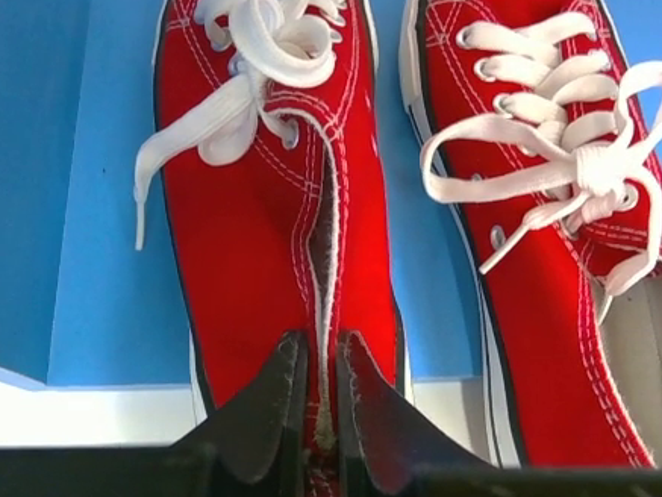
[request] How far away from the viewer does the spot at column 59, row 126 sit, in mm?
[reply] The spot at column 59, row 126 sits about 228 mm away.
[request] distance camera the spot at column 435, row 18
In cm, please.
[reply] The spot at column 435, row 18 sits about 22.6 cm away.
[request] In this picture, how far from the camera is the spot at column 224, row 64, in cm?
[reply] It's 17.7 cm away.
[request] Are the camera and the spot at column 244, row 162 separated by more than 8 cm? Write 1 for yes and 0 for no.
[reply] 1
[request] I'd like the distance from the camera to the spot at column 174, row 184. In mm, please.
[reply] Close to 170 mm.
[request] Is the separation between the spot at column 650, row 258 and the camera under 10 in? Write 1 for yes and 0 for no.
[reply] 1
